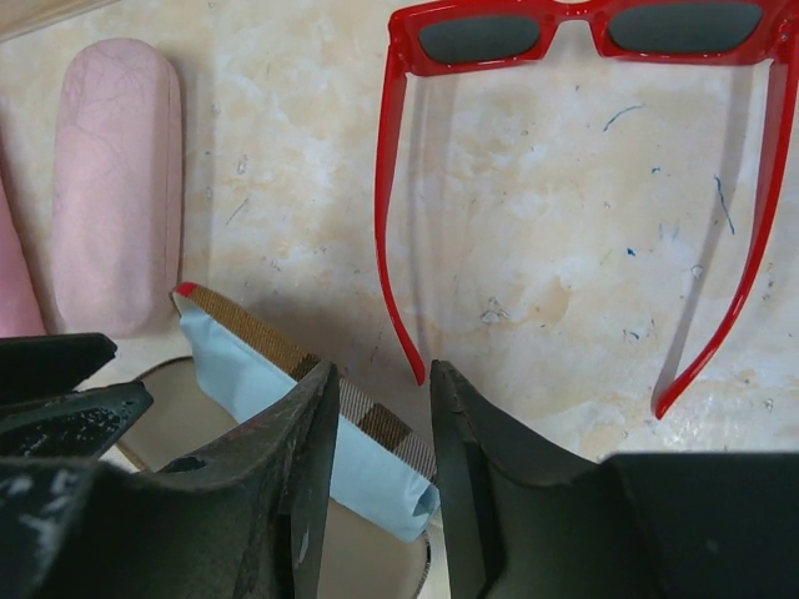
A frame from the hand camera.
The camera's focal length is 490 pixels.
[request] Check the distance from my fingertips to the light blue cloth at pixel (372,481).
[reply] About 6.0 centimetres from the light blue cloth at pixel (372,481).
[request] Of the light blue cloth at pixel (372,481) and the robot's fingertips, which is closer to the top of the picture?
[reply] The robot's fingertips are closer to the top edge than the light blue cloth at pixel (372,481).
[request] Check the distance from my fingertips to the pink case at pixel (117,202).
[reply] About 17.9 centimetres from the pink case at pixel (117,202).
